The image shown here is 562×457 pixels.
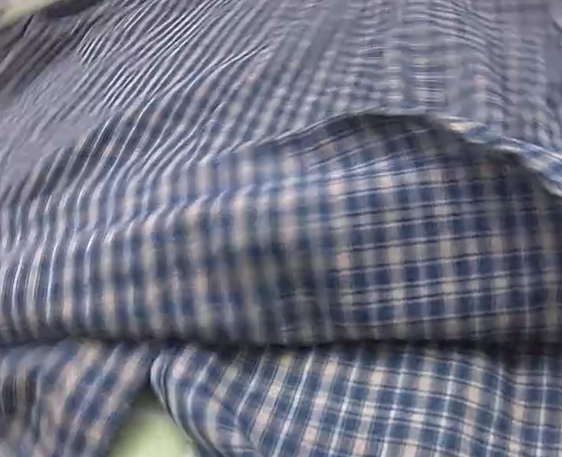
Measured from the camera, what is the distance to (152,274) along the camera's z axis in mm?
192

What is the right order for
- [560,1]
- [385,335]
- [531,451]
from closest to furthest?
[531,451] < [385,335] < [560,1]

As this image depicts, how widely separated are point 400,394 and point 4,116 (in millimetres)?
361

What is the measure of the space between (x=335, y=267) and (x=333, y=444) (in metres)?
0.057

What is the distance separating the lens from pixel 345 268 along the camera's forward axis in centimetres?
18.3

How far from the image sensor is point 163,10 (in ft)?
1.456

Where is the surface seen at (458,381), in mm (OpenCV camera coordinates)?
(58, 48, 173)

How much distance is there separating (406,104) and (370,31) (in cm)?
9.6

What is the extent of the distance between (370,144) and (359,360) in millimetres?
76

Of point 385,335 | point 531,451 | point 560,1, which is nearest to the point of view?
point 531,451

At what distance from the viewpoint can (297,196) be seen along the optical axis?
19.2 centimetres

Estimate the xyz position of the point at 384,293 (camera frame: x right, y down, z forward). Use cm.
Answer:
(3.4, 2.1, 18.1)

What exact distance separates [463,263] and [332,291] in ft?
0.145

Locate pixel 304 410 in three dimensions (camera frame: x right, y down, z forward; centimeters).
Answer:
(0.8, 5.9, 17.8)

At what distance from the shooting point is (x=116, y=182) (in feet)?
0.975

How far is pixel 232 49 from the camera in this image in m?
0.372

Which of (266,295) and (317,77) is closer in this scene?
(266,295)

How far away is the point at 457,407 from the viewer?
6.57 inches

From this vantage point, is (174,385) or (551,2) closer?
(174,385)

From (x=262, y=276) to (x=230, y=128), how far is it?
0.126 m

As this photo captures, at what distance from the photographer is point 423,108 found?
10.65 inches

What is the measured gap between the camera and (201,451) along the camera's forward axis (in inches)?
6.81

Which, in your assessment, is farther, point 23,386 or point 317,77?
point 317,77
